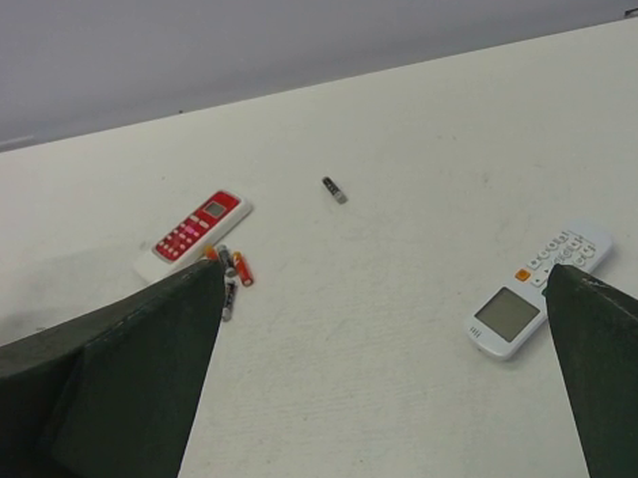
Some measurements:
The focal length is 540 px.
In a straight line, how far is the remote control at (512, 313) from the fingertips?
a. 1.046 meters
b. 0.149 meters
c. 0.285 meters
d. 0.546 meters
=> c
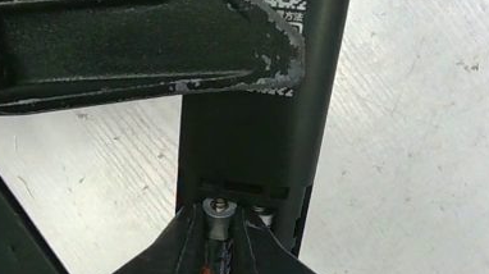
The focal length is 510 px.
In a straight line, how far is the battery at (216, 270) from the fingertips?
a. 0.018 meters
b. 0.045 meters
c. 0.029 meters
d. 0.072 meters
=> a
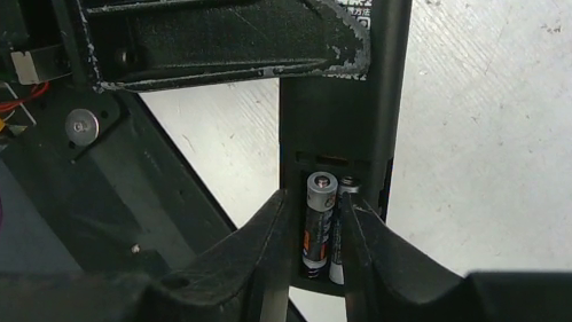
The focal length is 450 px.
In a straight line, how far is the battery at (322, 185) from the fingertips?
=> 0.006 meters
